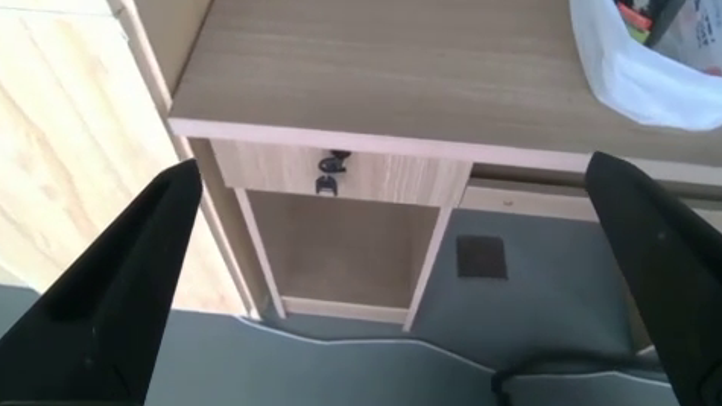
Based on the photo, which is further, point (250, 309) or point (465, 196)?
point (250, 309)

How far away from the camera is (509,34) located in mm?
576

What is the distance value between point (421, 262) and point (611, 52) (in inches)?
18.02

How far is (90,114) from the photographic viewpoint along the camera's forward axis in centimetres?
51.2

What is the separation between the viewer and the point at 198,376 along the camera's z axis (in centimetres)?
104.0

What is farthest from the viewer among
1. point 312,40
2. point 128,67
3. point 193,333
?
point 193,333

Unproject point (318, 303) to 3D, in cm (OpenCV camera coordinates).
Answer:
(-8.7, 20.1, 101.9)

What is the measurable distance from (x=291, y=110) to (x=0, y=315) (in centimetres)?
100.1

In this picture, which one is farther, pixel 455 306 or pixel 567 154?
pixel 455 306

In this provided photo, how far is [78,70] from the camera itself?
46.0 cm

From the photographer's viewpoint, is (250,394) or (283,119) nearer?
(283,119)

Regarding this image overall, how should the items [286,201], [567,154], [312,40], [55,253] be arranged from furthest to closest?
[286,201] > [55,253] > [312,40] > [567,154]

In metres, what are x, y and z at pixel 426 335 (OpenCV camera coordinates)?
(0.138, 0.285, 1.104)

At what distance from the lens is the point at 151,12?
0.449 meters

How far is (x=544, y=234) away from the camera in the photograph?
1246mm

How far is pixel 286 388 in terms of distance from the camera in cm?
103.6

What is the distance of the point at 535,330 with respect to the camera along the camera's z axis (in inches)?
44.12

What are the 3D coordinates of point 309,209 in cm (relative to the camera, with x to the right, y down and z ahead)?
(-11.3, 1.5, 110.0)

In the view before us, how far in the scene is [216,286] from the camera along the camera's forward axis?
0.894m

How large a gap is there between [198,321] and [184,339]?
0.151 ft

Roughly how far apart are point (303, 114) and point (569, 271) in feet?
2.994

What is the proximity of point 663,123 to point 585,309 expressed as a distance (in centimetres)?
75.9

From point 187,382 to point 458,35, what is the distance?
2.813 ft
